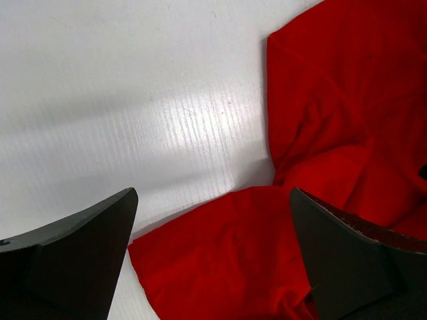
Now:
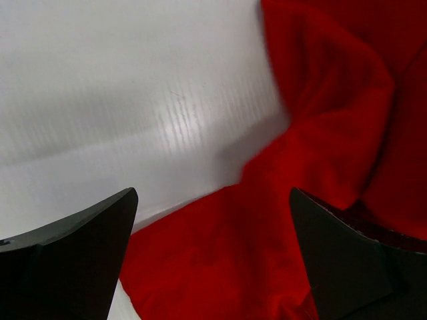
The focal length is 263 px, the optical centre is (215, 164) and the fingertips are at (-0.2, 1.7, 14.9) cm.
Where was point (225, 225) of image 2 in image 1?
[230, 226]
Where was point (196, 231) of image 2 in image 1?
[204, 231]
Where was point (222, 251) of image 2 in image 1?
[228, 249]
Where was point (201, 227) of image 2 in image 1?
[208, 227]
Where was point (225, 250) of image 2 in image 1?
[230, 249]
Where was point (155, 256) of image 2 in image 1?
[167, 253]
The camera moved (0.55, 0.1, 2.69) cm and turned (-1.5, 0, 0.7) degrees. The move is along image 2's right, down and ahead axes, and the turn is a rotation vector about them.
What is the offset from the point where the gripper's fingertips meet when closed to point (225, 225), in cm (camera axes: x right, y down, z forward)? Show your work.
In image 1: (230, 226)
Lens distortion: small
Corrected for the turn = (230, 226) rotated by (1.5, 0, -0.7) degrees = (231, 219)
Disparity in x = 231 - 225 = 6 px, too small to triangulate
Depth by eye: about 20.3 cm
Right of the camera = (x - centre x) * depth / focal length = (225 - 215) * 20.3 / 263 = 0.8 cm
Down from the camera = (y - centre y) * depth / focal length = (225 - 164) * 20.3 / 263 = 4.7 cm
Offset = (right, down, depth) - fingertips = (0.8, 4.7, 20.3) - (-0.2, 1.7, 14.9) = (1.0, 3.0, 5.4) cm
Between the fingers? no
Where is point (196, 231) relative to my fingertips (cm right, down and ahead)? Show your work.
In image 1: (204, 231)
Lens distortion: small
Corrected for the turn = (204, 231) rotated by (1.5, 0, -0.7) degrees = (205, 224)
Disparity in x = 205 - 196 = 9 px, too small to triangulate
Depth by eye: about 19.9 cm
Right of the camera = (x - centre x) * depth / focal length = (196 - 215) * 19.9 / 263 = -1.4 cm
Down from the camera = (y - centre y) * depth / focal length = (231 - 164) * 19.9 / 263 = 5.1 cm
Offset = (right, down, depth) - fingertips = (-1.4, 5.1, 19.9) - (-0.2, 1.7, 14.9) = (-1.2, 3.4, 5.0) cm
Between the fingers? no
